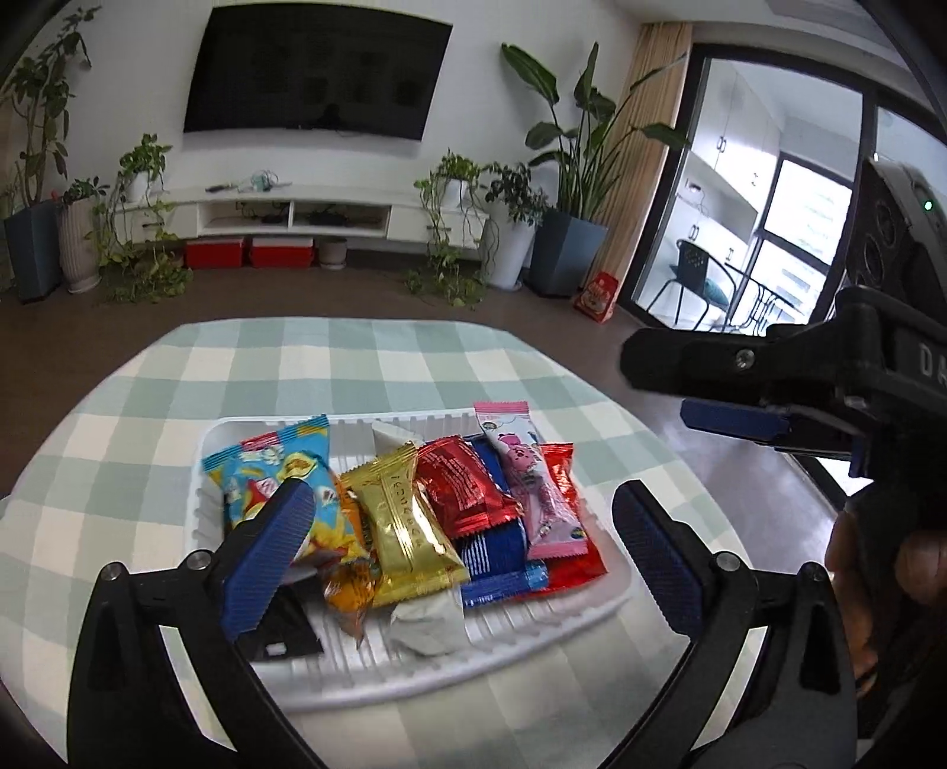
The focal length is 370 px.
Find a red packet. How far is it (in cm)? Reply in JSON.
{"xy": [468, 503], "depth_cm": 19.0}
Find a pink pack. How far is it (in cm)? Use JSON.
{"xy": [554, 530], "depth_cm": 19.3}
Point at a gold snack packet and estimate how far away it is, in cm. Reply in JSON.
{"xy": [419, 562], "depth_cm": 16.6}
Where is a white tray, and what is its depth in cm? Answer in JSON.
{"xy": [379, 671], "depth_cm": 14.5}
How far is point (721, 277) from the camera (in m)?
2.071
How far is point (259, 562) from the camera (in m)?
0.072
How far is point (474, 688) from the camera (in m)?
0.150
